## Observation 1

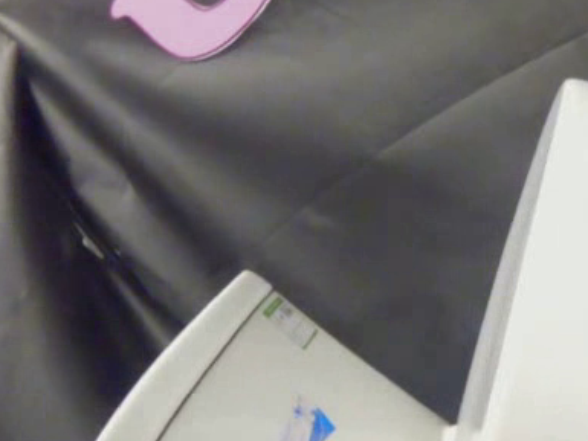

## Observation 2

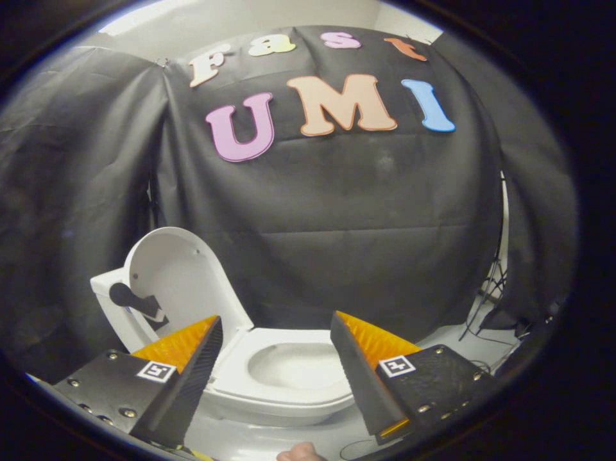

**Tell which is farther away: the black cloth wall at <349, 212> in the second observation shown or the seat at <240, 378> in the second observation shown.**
black cloth wall

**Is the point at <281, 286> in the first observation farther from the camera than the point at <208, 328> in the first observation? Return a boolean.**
true

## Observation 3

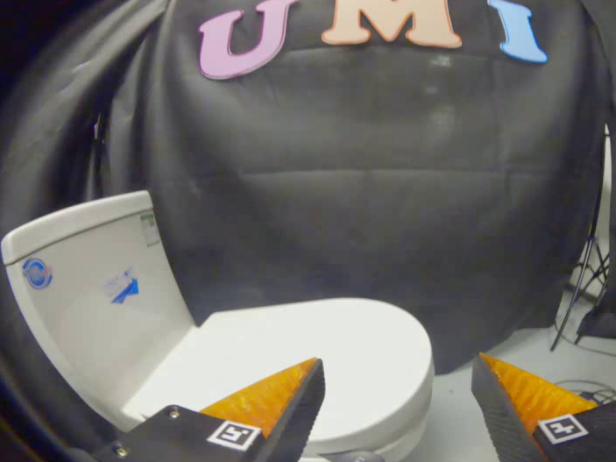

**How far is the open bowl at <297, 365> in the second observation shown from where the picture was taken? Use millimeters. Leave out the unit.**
500

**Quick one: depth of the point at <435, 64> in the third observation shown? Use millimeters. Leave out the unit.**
591

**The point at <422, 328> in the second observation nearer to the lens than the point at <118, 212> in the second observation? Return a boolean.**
false

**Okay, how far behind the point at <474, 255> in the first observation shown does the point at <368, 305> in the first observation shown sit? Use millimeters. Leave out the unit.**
116

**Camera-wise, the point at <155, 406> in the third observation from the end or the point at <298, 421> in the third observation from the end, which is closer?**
point at <155, 406> in the third observation from the end

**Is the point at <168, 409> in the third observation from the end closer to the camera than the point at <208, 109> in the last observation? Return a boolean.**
true

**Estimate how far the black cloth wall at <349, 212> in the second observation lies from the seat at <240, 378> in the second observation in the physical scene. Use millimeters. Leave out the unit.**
691

